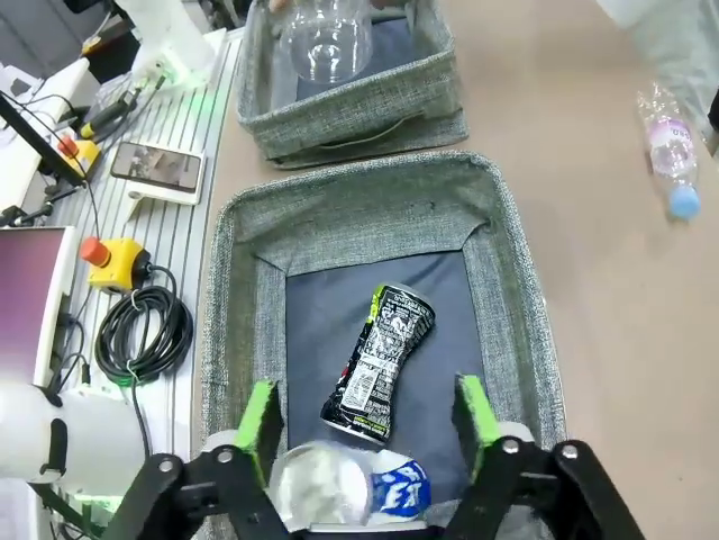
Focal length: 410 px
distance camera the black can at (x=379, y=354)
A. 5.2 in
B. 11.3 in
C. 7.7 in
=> B
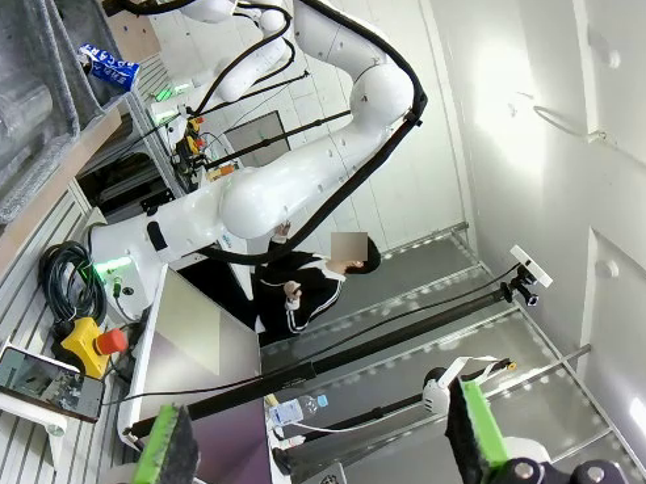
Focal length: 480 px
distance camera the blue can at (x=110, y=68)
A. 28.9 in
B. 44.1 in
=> A
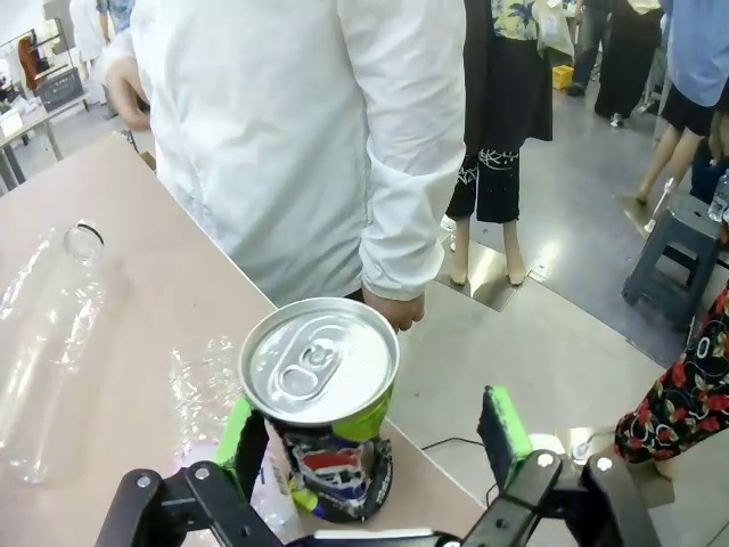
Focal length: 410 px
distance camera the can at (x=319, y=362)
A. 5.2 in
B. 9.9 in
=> A
